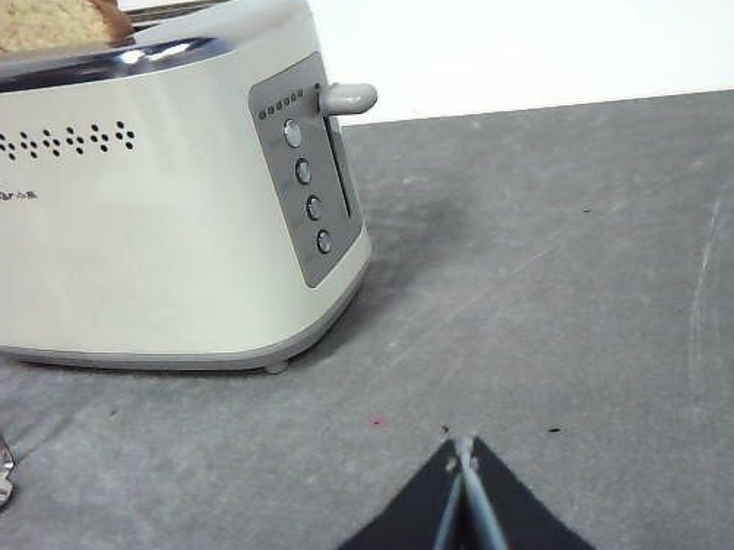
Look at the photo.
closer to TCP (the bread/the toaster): toaster
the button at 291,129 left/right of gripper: left
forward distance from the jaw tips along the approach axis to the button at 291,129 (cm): 25
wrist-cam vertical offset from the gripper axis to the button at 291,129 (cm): 4 up
